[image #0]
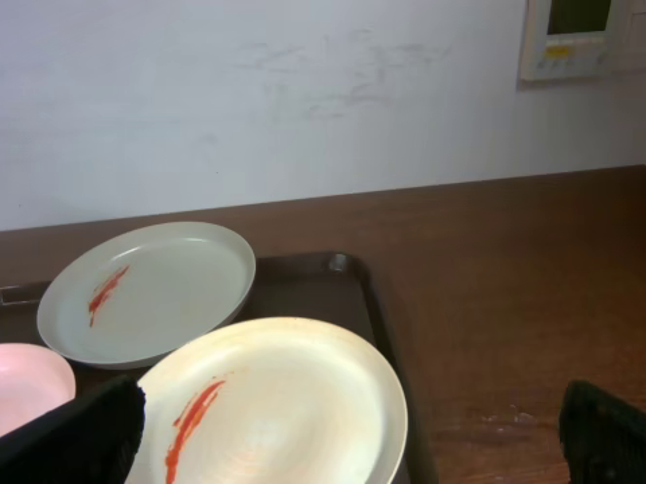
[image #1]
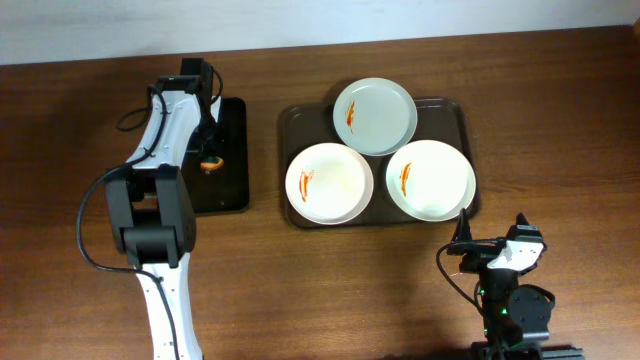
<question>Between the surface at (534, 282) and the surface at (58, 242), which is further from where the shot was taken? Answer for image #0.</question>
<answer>the surface at (58, 242)</answer>
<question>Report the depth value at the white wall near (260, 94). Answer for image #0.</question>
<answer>57.2 centimetres</answer>
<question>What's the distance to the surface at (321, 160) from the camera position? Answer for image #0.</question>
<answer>62.1 centimetres</answer>
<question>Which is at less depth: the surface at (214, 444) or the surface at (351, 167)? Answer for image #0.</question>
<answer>the surface at (214, 444)</answer>
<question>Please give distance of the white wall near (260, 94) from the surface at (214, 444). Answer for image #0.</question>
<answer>43.0 centimetres</answer>
